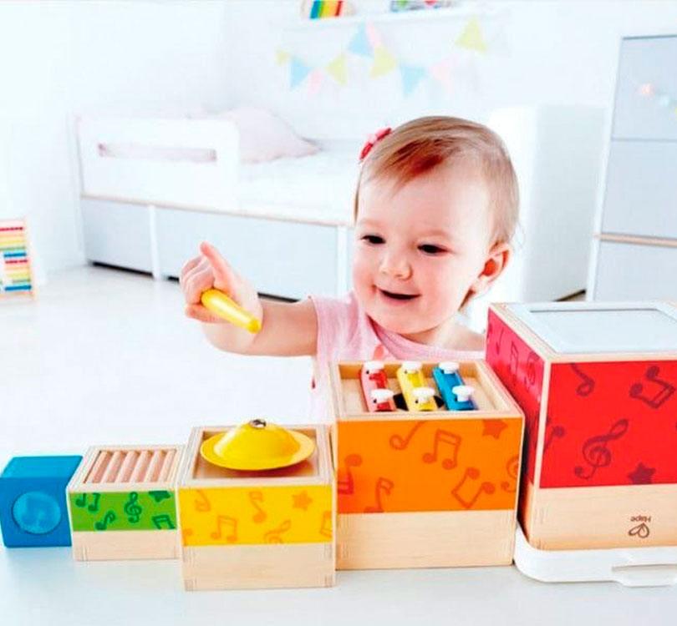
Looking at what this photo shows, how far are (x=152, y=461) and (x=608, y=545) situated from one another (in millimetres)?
327

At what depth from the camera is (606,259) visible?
2273 millimetres

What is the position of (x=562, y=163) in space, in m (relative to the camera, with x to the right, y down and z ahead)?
(0.74, -0.49, 2.49)

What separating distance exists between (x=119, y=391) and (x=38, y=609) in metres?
1.49

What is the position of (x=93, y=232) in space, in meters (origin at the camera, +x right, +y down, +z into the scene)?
(-1.08, -0.36, 3.34)

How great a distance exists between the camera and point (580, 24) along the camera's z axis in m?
2.86

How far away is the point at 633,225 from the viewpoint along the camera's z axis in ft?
7.26

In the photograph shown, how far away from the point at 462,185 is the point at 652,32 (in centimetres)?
159

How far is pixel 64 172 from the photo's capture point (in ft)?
10.7

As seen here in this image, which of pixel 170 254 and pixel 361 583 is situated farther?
pixel 170 254

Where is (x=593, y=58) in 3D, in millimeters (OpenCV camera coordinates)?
(968, -965, 2873)

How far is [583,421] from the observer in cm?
48

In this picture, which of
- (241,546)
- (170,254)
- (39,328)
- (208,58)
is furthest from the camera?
(208,58)

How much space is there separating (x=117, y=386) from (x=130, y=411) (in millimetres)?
171

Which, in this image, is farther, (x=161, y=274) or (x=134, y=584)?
(x=161, y=274)

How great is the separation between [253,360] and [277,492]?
1676 millimetres

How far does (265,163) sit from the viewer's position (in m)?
3.28

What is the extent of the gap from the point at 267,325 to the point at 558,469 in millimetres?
419

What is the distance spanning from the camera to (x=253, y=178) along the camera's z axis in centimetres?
291

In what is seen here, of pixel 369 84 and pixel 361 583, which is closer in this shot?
pixel 361 583

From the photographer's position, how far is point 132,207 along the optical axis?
10.4 ft

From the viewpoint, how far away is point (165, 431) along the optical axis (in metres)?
1.68

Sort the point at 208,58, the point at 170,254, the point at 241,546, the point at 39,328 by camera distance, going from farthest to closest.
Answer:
1. the point at 208,58
2. the point at 170,254
3. the point at 39,328
4. the point at 241,546
